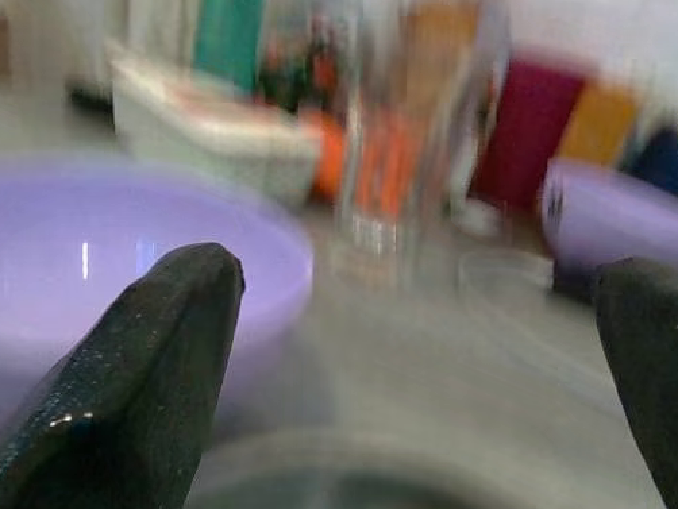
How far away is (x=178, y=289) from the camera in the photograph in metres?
0.076

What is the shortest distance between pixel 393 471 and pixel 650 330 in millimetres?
92

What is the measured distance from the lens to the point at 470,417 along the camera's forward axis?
0.756 ft

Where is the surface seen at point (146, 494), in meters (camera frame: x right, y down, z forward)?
(-0.023, 0.028, 0.066)

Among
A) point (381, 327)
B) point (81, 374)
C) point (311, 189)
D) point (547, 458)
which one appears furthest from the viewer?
point (311, 189)

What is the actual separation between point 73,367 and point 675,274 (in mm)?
85

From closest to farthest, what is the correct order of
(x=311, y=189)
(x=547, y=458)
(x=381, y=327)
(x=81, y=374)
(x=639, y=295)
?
(x=81, y=374), (x=639, y=295), (x=547, y=458), (x=381, y=327), (x=311, y=189)

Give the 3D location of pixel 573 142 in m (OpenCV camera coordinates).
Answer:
(0.221, -0.106, 0.504)

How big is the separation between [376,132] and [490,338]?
5.21 inches

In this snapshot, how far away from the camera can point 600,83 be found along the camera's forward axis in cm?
48.2

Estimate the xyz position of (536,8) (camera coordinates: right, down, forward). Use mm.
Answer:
(215, -267, 578)

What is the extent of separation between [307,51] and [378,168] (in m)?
0.298

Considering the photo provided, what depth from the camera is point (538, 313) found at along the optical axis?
337 mm

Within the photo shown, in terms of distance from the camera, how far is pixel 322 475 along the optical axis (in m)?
0.148

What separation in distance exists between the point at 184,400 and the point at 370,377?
17.7 cm

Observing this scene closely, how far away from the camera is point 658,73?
530mm

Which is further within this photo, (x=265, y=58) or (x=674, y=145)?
(x=265, y=58)

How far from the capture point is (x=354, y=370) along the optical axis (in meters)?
0.245

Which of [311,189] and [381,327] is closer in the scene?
[381,327]

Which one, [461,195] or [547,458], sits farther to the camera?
[461,195]

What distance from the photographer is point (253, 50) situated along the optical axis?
0.599 meters

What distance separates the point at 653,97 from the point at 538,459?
420 mm

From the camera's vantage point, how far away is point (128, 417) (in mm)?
60
